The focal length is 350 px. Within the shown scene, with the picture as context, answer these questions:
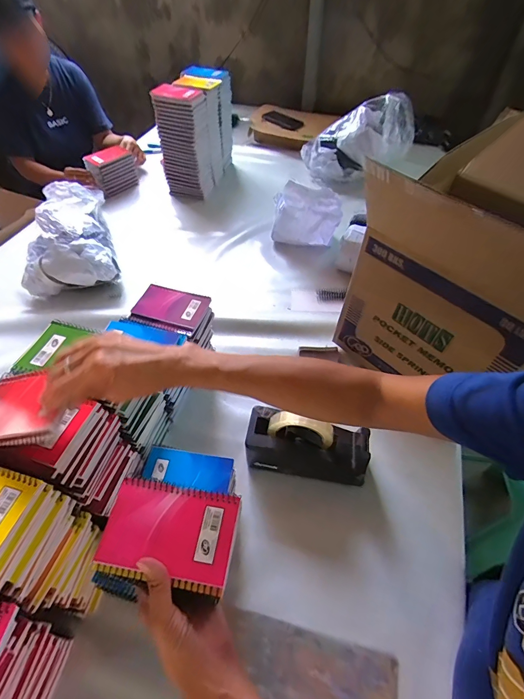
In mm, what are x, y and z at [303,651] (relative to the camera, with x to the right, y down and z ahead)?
(56, 409, 474)

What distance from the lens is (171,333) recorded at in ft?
2.031

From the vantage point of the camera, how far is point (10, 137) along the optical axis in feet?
4.267

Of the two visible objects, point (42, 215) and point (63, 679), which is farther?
point (42, 215)

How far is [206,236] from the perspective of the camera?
3.797 feet

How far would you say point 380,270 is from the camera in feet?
1.923

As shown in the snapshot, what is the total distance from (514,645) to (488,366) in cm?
36.6

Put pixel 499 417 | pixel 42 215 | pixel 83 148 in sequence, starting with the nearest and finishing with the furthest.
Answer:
pixel 499 417 < pixel 42 215 < pixel 83 148

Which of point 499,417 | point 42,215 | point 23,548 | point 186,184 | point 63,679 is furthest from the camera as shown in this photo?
point 186,184

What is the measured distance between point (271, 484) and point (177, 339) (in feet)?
0.975

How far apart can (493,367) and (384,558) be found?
334 mm

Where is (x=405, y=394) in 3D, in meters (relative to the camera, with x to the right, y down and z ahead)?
(0.144, 0.045, 0.352)

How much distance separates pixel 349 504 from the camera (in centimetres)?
58.7

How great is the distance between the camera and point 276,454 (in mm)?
565

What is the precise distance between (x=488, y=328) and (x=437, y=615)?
0.409m

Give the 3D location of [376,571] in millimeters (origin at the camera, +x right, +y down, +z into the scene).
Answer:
(173, 334, 526)

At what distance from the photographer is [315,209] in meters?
0.949

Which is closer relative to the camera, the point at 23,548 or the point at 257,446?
the point at 23,548

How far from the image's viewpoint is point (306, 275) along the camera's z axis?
1.003 m

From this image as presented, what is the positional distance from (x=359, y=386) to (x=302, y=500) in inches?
12.11

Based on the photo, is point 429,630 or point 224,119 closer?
point 429,630

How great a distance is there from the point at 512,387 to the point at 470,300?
0.866 ft

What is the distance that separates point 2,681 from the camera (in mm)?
349
